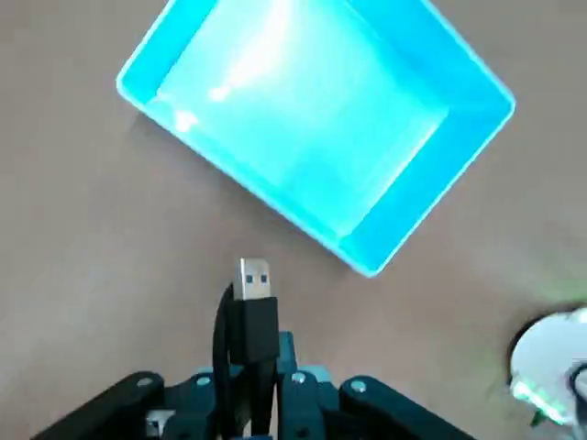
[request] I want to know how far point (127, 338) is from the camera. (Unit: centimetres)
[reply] 48.0
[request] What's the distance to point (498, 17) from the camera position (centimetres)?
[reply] 43.9
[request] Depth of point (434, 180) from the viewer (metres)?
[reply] 0.416
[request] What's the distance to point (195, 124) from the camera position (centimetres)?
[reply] 41.8
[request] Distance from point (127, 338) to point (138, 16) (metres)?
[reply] 0.398
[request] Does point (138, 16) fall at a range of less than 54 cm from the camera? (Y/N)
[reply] Y
